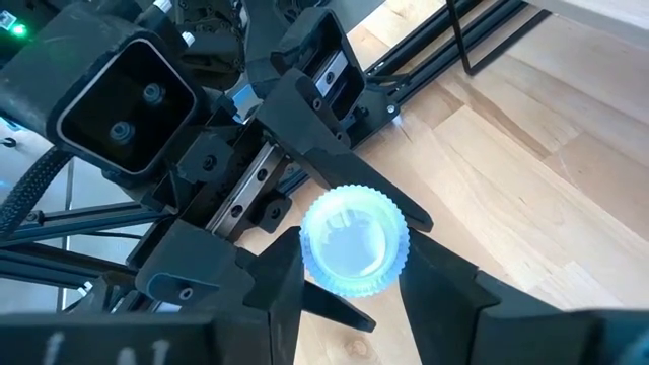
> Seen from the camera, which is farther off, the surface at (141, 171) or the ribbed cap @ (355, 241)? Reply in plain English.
Of the surface at (141, 171) and the ribbed cap @ (355, 241), the one farther from the camera is the surface at (141, 171).
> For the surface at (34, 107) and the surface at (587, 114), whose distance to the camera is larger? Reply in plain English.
Comparing how far the surface at (34, 107) and the surface at (587, 114) are from the camera, the farther is the surface at (587, 114).
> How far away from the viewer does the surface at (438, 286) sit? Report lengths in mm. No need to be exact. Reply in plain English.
The surface at (438, 286) has a depth from the camera of 76 millimetres.
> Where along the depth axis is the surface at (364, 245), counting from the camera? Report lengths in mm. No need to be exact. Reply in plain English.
The distance between the lens and the surface at (364, 245) is 89 millimetres.
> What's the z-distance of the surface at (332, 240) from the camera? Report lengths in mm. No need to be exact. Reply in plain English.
Seen from the camera, the surface at (332, 240) lies at a depth of 90 millimetres.
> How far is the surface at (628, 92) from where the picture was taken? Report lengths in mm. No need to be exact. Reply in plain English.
From the look of it, the surface at (628, 92) is 297 millimetres from the camera.
